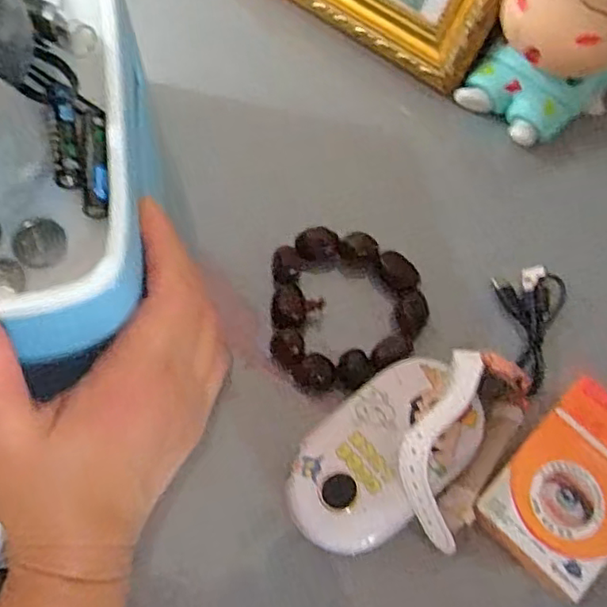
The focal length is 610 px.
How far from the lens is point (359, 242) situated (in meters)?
0.323

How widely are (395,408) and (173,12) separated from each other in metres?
0.291

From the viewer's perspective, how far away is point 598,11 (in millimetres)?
296

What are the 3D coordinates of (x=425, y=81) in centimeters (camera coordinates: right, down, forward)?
(7.4, -13.4, 36.8)

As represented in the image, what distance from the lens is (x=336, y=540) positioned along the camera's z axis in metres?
0.263

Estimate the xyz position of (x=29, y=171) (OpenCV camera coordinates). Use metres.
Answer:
(-0.089, -0.043, 0.199)

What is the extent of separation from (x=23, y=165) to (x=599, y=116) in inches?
13.02

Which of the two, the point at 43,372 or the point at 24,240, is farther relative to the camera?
the point at 43,372

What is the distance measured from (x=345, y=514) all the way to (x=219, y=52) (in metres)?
0.285

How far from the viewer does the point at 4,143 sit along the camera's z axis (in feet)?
0.627

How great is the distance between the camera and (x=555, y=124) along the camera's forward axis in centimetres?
35.4

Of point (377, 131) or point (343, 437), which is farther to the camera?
point (377, 131)

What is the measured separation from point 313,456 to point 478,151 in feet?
0.687

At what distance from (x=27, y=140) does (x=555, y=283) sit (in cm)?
25.2

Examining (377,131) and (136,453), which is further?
(377,131)

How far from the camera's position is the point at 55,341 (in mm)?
239

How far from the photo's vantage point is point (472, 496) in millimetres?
273

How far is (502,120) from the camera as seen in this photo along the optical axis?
36.7 cm

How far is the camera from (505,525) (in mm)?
267

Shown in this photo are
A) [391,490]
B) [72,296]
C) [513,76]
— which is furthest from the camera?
[513,76]

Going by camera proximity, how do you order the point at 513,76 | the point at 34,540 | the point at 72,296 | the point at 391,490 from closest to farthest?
the point at 72,296, the point at 34,540, the point at 391,490, the point at 513,76

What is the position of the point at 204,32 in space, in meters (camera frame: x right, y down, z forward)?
(-0.063, -0.173, 0.389)

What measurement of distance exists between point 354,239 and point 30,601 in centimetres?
21.6
